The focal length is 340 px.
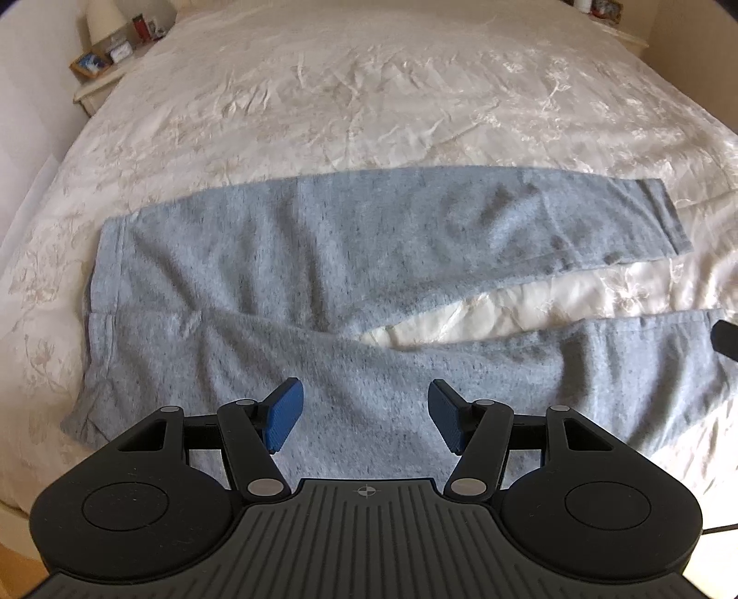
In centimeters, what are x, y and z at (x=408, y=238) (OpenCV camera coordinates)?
(4.6, -7.7, 37.4)

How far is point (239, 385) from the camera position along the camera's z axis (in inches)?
11.72

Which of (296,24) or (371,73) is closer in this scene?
(371,73)

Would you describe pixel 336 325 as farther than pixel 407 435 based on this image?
Yes

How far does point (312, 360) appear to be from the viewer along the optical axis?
292 mm

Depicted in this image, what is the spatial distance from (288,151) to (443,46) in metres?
0.510

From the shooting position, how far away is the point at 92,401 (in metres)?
0.286

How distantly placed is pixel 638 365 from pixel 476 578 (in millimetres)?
377

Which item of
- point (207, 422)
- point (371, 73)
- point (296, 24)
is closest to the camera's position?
point (207, 422)

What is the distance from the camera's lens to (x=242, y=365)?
1.000ft

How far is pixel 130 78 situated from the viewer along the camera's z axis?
68.4 cm

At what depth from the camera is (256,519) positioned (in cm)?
5.1

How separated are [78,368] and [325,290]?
0.345m

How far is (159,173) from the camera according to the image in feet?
1.509

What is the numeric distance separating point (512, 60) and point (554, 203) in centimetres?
48.8

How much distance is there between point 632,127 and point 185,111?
0.912 m

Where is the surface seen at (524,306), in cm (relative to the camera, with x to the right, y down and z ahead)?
(16.4, -0.2, 33.1)

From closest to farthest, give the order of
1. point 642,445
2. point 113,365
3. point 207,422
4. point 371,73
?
point 207,422 → point 642,445 → point 113,365 → point 371,73

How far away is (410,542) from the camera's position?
4.7cm

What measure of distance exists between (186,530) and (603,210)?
21.03 inches

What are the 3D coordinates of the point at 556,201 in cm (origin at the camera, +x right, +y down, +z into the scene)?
(25.3, -14.4, 39.1)

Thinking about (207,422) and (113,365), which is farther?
(113,365)

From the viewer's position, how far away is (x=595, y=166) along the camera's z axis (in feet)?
1.386
